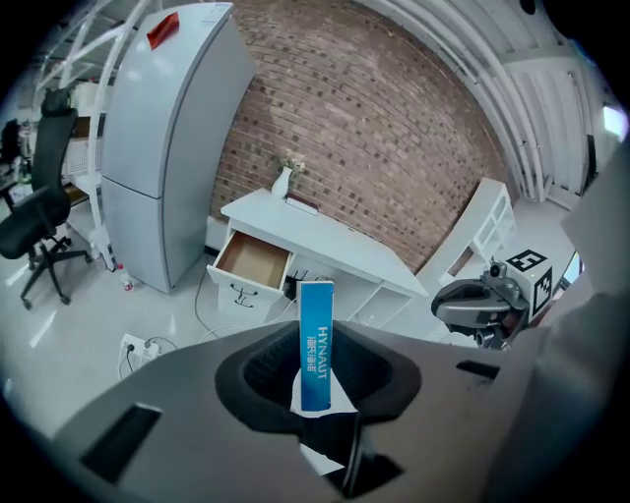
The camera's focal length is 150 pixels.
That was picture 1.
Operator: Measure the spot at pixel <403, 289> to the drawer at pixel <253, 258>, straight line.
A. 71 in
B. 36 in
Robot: B
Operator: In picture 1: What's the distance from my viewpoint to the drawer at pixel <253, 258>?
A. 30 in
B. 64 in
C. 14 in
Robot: A
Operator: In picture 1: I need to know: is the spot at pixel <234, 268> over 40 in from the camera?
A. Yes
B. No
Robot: B
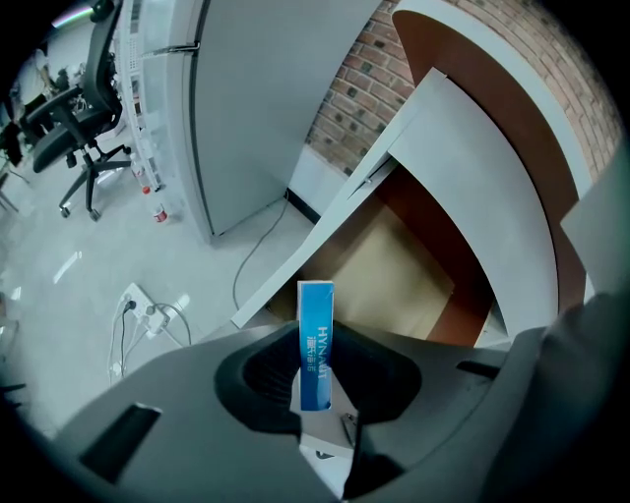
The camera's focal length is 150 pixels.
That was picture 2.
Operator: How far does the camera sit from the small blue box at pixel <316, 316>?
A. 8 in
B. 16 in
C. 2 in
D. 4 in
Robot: D
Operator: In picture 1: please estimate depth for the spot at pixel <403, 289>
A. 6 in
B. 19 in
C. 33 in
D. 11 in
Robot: C
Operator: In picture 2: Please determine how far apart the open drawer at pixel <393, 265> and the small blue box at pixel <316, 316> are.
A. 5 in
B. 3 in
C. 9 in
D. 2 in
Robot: C
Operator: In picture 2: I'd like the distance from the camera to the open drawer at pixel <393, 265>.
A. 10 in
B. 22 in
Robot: A
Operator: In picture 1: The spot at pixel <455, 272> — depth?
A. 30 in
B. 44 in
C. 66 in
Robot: C
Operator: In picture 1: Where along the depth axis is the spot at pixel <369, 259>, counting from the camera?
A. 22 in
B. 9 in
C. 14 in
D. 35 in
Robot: D
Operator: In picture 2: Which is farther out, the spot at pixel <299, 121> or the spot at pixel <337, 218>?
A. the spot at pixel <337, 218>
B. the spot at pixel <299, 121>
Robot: B
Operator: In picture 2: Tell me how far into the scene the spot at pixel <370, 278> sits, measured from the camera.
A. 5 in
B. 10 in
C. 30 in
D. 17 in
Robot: B
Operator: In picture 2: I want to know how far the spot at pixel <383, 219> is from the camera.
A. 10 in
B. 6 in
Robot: A
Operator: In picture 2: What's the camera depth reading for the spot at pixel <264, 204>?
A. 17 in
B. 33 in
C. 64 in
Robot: B
